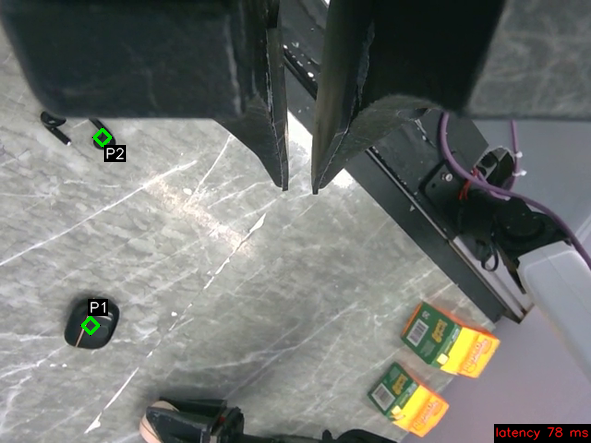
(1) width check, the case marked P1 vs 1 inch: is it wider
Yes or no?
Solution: yes
